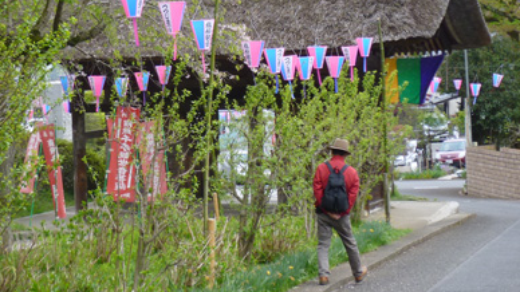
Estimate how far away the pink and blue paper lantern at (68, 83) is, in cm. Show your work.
Endpoints: (67, 75), (67, 95)
Actual span ≈ 35.3 cm
Span in pixels = 95 − 75 = 20 px
Focal length ≈ 730 px
Depth = focal length × actual span ÷ span in pixels = 730 × 35.3 ÷ 20 = 1288.4 cm
